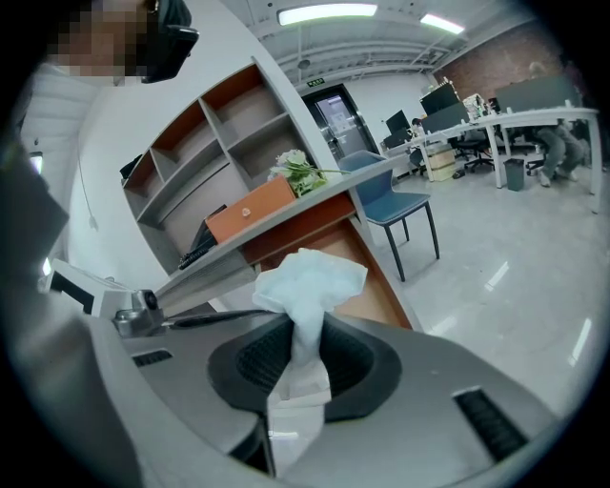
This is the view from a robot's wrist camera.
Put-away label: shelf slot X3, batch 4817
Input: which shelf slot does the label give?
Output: The label gives shelf slot X3.
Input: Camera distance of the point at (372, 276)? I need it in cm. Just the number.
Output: 22.7
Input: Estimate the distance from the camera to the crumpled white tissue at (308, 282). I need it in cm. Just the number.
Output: 9.9
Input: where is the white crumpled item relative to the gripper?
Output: It is held between the gripper's fingers.
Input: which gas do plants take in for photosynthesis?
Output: Carbon dioxide
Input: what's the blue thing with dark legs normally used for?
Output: Sitting on
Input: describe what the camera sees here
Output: A fisheye wrist view of an office, with a gripper holding a crumpled white tissue in front of a shelving unit, a chair and rows of desks with monitors.
